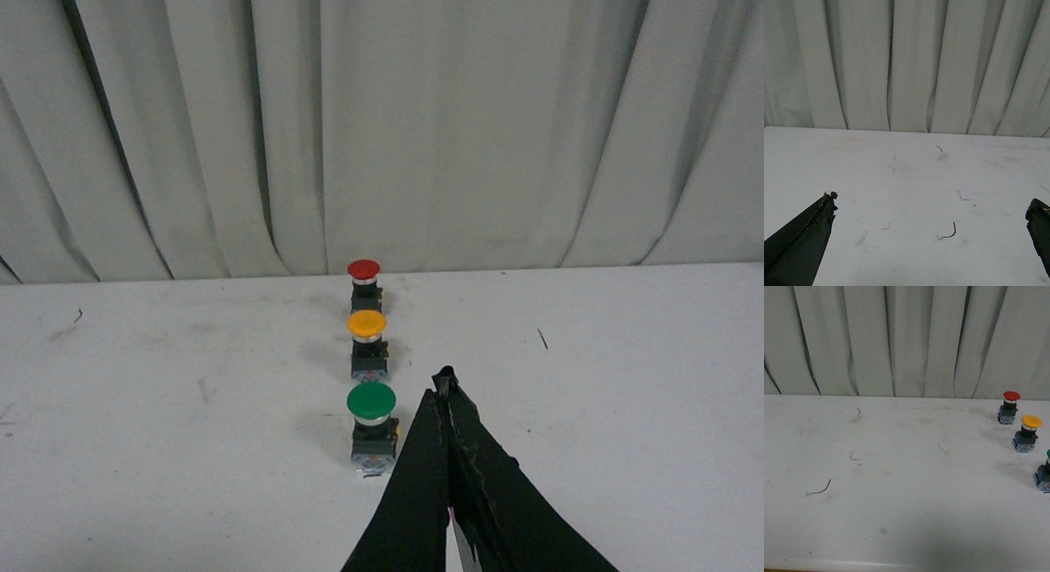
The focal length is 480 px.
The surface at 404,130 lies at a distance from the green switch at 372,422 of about 0.340 m.
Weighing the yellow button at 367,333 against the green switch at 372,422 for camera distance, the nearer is the green switch.
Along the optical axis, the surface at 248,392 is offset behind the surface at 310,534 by 0.133 m.
